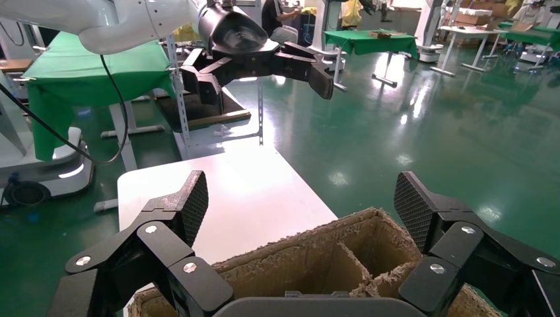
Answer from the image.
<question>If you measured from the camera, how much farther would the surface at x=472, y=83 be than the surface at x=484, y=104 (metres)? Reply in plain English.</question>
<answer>Looks like 0.72 m.</answer>
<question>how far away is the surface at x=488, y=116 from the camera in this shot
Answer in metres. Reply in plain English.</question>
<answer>3.43 m.</answer>
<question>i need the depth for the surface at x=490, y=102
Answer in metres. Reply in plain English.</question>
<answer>Roughly 3.80 m from the viewpoint.</answer>
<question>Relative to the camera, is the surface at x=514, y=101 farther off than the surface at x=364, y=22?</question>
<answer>nope</answer>
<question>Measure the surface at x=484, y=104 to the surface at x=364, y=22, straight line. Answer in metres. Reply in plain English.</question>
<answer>I'd say 3.38 m.</answer>
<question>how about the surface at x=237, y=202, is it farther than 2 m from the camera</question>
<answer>nope</answer>
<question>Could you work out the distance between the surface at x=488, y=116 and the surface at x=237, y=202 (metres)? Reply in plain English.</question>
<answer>They're about 3.69 m apart.</answer>
